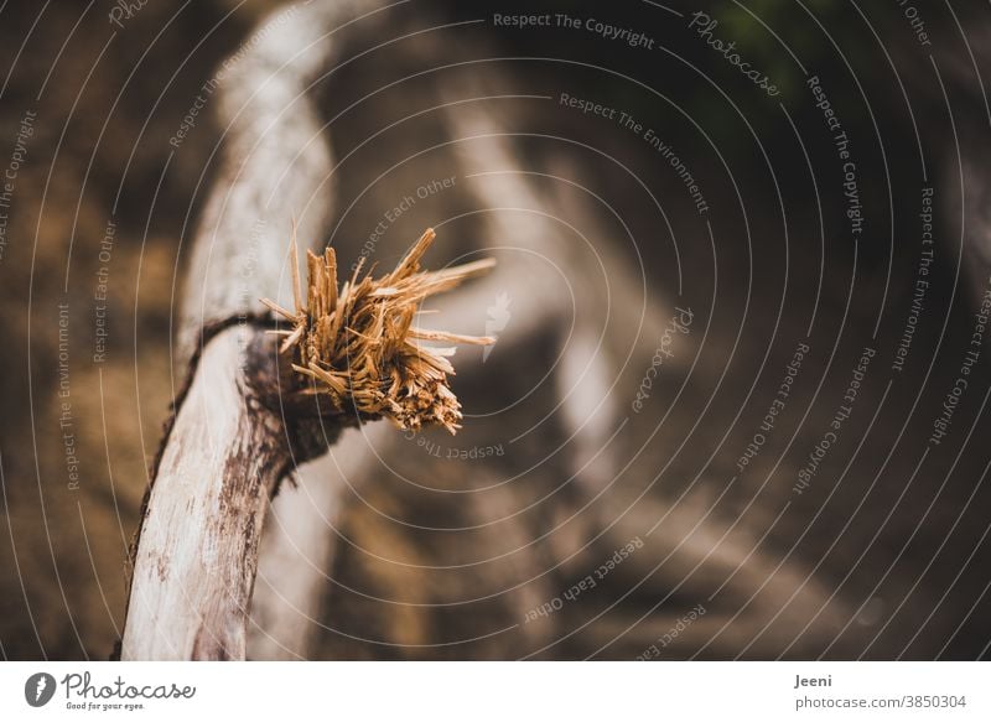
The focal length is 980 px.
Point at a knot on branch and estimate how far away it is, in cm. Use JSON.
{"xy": [374, 339], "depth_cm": 23.5}
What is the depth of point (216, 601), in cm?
24.0
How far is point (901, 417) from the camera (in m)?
0.302
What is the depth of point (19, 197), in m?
0.281
